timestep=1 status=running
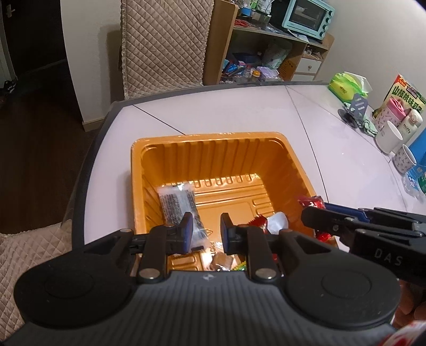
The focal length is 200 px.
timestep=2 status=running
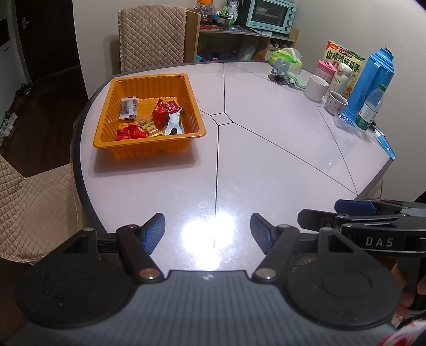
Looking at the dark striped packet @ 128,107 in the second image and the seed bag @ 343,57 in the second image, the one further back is the seed bag.
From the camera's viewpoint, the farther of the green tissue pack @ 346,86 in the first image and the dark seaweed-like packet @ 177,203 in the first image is the green tissue pack.
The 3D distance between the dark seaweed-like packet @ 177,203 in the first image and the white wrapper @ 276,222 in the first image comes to 0.14 m.
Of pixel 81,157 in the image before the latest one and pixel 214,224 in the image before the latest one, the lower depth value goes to pixel 214,224 in the image before the latest one.
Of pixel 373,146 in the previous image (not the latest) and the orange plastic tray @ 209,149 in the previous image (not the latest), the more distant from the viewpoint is pixel 373,146 in the previous image (not the latest).
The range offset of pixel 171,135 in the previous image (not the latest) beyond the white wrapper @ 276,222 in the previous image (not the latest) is 0.08 m.
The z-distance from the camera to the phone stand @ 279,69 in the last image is 0.70 m.
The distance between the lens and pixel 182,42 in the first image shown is 0.83 m.
